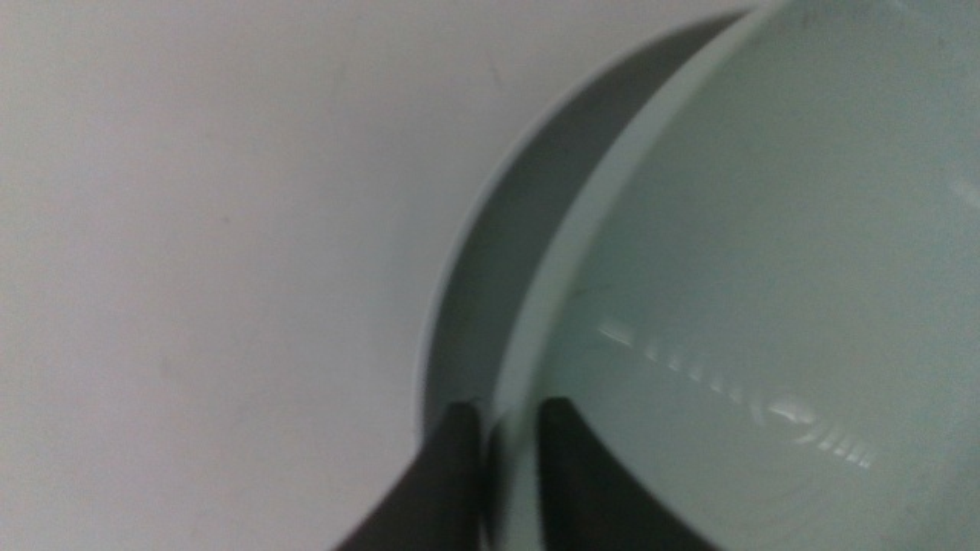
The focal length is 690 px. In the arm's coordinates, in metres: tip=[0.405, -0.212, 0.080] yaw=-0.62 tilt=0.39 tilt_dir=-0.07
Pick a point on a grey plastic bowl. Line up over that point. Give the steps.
Grey plastic bowl: pixel (506, 262)
Going straight down, the gripper lands at: (430, 366)
Gap right in the image: about 0.020 m
Gap up in the image: about 0.025 m
Image right, in the arm's axes = (cos(yaw), sin(yaw)) = (cos(-0.62), sin(-0.62)) = (0.814, -0.581)
Image up, in the arm's axes = (-sin(yaw), cos(yaw)) = (0.581, 0.814)
Move = gap right * image right + gap up * image up = 0.020 * (0.814, -0.581) + 0.025 * (0.581, 0.814) = (0.031, 0.009) m
Target = tip + move = (0.405, -0.212) + (0.031, 0.009) = (0.436, -0.203) m
Length of the move = sqrt(0.031^2 + 0.009^2) = 0.032 m
Lined up before the move (within 0.02 m)? 0.032 >= 0.02, so no
